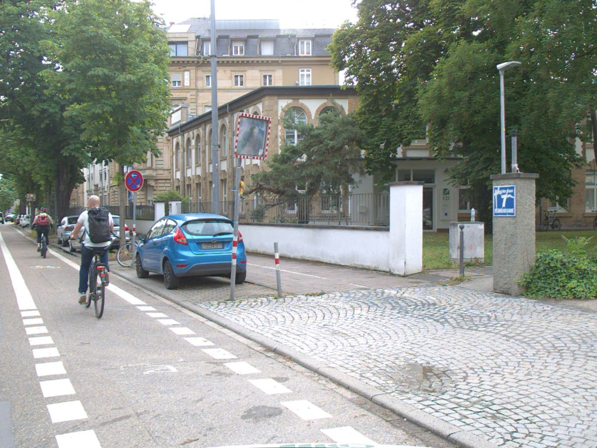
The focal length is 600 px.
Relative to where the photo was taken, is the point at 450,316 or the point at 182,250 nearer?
the point at 450,316

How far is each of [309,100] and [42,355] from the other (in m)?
28.8

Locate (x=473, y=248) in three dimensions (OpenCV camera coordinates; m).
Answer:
(4.15, 0.55, 14.35)

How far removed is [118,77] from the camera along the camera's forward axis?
18.7 meters

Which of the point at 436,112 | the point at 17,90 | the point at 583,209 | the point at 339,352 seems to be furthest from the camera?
the point at 17,90

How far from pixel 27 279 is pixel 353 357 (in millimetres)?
10085

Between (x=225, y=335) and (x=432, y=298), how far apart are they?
12.1 feet

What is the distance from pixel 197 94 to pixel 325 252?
48.1m

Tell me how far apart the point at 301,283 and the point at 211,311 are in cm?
306

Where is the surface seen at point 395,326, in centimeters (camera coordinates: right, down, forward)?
(131, 132, 816)

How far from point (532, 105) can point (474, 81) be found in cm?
202

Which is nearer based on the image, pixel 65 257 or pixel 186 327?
pixel 186 327

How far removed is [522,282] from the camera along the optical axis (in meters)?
10.1

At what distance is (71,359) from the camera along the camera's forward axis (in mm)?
6295

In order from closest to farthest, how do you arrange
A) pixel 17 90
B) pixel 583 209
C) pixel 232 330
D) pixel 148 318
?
pixel 232 330 < pixel 148 318 < pixel 583 209 < pixel 17 90

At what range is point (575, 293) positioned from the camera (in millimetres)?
9612

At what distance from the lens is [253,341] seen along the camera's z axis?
7449 mm

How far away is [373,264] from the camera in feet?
45.9

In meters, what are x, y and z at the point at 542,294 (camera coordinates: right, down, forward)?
(3.96, 1.09, 9.81)

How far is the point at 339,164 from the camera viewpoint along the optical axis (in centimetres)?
2652

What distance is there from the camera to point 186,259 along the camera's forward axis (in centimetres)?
1185

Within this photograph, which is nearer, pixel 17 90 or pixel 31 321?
pixel 31 321

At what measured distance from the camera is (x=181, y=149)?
4890cm
